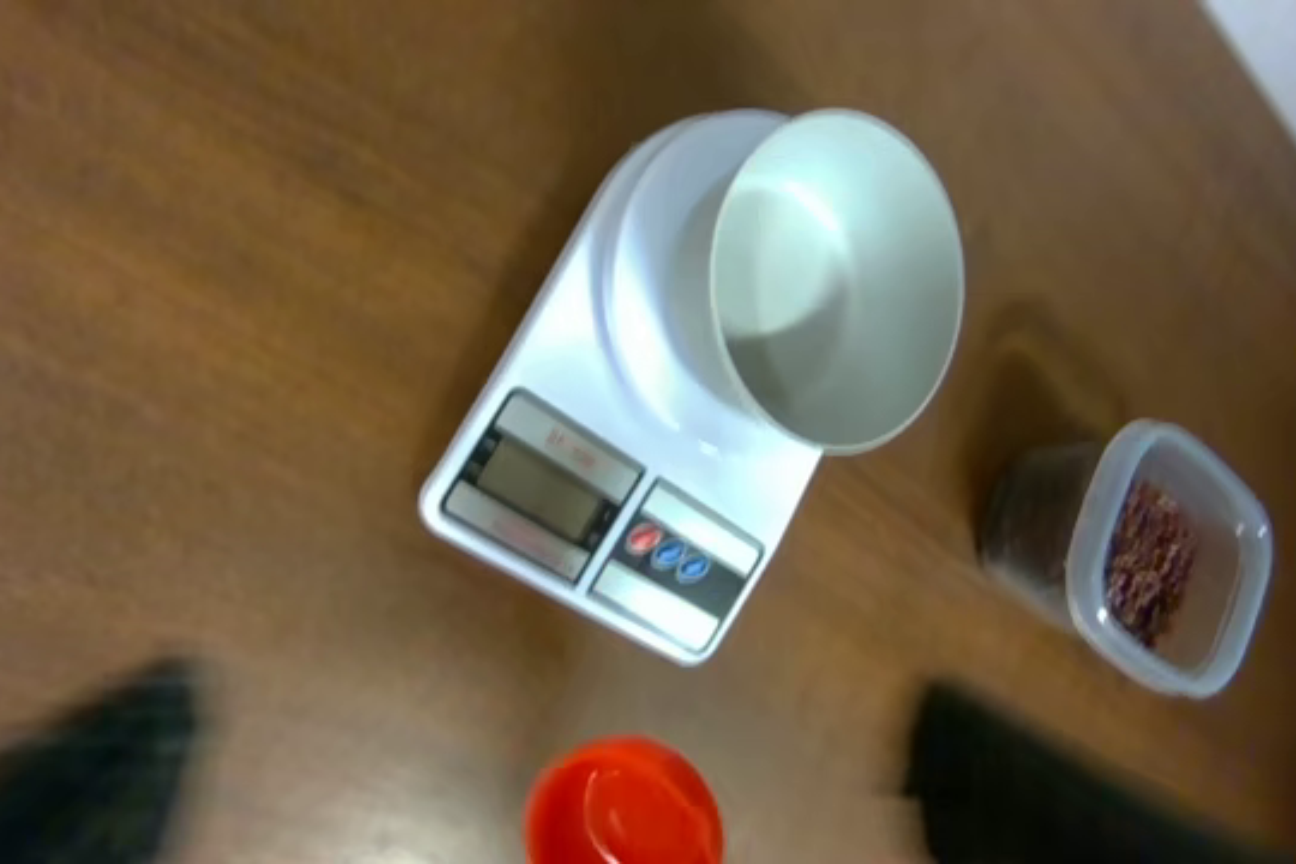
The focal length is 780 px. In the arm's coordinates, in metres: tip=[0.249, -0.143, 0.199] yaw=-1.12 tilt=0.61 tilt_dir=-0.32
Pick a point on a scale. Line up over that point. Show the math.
Scale: pixel (615, 483)
Going straight down, the gripper lands at: (308, 505)
Error right in the image ≈ 0.117 m
Error up in the image ≈ 0.007 m
Image right, in the arm's axes = (cos(yaw), sin(yaw)) = (cos(-1.12), sin(-1.12)) = (0.436, -0.900)
Image up, in the arm's axes = (-sin(yaw), cos(yaw)) = (0.900, 0.436)
Move = error right × image right + error up × image up = 0.117 × (0.436, -0.900) + 0.007 × (0.900, 0.436) = (0.057, -0.102) m
New position = tip + move = (0.249, -0.143) + (0.057, -0.102) = (0.306, -0.245) m
Distance to move = √(0.057² + (-0.102)²) = 0.117 m
Lined up before the move (within 0.02 m)? 0.117 ≥ 0.02, so no
